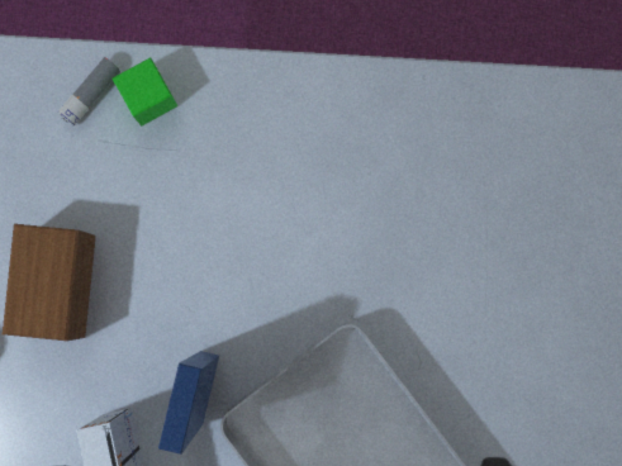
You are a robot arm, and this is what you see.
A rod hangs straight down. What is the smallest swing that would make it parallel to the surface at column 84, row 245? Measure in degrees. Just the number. 0
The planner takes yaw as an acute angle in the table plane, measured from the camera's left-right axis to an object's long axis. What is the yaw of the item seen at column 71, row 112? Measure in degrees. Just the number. 50
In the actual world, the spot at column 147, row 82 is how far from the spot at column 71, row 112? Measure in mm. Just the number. 58
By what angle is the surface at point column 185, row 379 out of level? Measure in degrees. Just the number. 0
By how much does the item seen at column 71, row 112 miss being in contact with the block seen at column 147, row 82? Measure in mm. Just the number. 7
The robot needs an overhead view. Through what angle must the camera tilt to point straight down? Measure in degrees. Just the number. 5
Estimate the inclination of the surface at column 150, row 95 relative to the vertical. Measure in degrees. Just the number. 90
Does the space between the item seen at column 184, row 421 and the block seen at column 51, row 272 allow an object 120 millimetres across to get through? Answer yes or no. no
